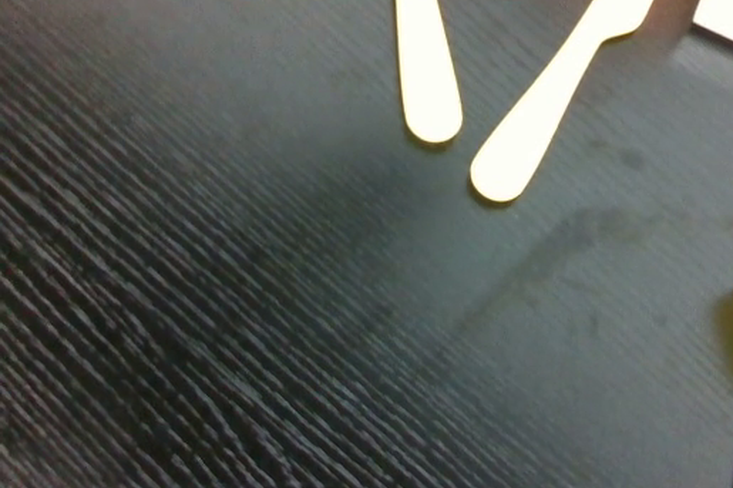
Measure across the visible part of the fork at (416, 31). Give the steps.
True size: about 2.0 cm
Edges: (396, 35), (444, 28)
Apparent size = sqrt((444 - 396)^2 + (35 - 28)^2) = 49 px
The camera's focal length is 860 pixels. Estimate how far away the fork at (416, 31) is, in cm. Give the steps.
Distance = focal length * true size / apparent size = 860 * 2.0 / 49 = 35.1 cm
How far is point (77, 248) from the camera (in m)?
0.305
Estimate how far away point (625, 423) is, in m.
0.321
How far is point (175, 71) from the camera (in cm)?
33.5
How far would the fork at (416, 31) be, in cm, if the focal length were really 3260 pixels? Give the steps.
Distance = focal length * true size / apparent size = 3260 * 2.0 / 49 = 133.1 cm
